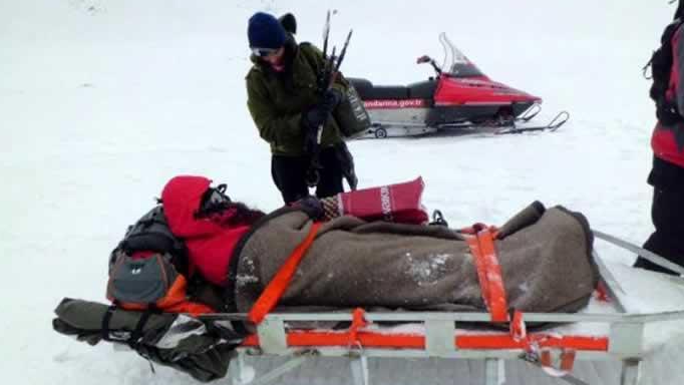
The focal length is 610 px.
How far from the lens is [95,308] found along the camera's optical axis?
7.75 ft

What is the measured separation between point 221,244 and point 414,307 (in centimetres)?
81

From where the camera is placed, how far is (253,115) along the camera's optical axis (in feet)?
10.6

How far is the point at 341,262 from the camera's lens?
92.4 inches

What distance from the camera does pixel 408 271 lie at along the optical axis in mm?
2321

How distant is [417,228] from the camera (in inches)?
103

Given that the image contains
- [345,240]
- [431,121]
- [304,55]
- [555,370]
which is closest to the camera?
[555,370]

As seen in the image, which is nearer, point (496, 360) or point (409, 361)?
point (496, 360)

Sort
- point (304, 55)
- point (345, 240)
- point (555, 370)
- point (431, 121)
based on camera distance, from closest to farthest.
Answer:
point (555, 370) < point (345, 240) < point (304, 55) < point (431, 121)

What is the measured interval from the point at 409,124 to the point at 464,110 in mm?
634

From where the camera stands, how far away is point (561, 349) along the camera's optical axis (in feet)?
6.88

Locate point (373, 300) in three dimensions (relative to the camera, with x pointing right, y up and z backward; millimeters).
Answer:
(120, -409, -2317)

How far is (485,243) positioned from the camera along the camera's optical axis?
2436 millimetres

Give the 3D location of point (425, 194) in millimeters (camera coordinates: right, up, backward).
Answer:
(671, -12, -4896)

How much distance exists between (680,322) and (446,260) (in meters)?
1.05

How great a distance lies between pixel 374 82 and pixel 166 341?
28.5 feet

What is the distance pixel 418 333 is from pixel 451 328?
0.14 m

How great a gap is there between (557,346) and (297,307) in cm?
96

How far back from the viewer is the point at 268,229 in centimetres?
245

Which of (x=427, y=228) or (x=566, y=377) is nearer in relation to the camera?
(x=566, y=377)

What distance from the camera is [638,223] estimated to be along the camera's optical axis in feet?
13.2

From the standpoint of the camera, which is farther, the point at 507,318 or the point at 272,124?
the point at 272,124

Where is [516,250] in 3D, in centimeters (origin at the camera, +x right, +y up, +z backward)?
(67, -22, -237)
